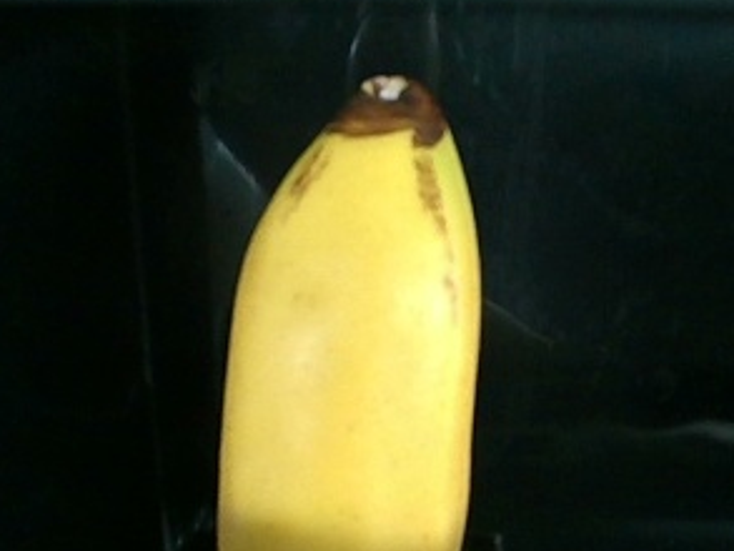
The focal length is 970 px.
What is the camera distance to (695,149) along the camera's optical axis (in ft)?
0.847

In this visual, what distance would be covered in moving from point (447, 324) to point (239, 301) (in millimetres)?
29

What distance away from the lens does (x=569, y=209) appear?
0.266 m

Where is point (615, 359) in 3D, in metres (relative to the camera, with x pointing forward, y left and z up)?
(0.282, -0.073, -0.024)

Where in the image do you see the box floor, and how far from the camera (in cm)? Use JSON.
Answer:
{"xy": [645, 244], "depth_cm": 26.9}

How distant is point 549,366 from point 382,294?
0.169 meters

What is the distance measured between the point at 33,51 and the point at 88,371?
0.081 metres

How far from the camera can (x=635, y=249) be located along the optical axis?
0.884ft

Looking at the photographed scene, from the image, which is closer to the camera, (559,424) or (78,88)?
(78,88)

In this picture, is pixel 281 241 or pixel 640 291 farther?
pixel 640 291

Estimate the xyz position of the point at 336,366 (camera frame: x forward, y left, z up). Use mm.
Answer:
(127, 4, -12)

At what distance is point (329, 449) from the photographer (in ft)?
0.425

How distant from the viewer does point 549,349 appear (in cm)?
28.2

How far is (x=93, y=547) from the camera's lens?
0.831ft

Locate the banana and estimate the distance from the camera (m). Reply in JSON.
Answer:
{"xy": [344, 391], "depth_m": 0.127}

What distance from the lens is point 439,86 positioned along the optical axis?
256 mm

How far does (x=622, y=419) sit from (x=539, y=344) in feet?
0.117

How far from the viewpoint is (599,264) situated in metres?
0.272

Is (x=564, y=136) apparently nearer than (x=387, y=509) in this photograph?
No
